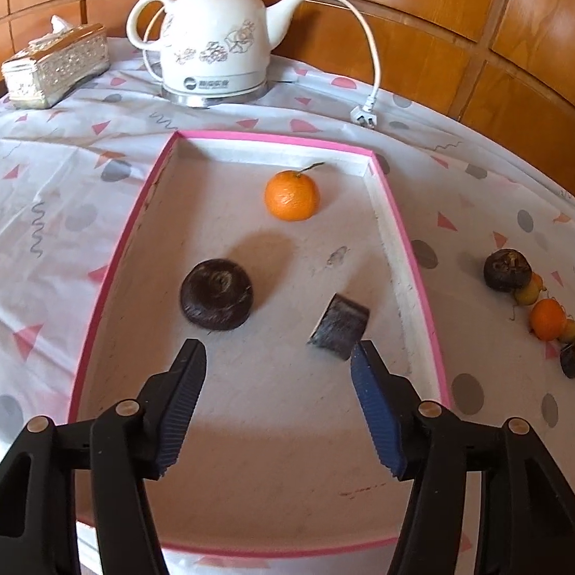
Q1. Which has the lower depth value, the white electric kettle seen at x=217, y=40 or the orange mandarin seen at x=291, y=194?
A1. orange mandarin

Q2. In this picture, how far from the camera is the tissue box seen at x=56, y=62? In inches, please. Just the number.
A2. 12.8

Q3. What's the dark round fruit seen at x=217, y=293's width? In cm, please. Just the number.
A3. 4.1

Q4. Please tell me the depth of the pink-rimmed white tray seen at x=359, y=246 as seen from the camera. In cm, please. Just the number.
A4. 23.7

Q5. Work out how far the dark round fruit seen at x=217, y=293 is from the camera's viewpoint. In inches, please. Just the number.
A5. 6.7

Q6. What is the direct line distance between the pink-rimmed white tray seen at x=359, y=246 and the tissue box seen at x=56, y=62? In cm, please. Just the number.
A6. 49.9

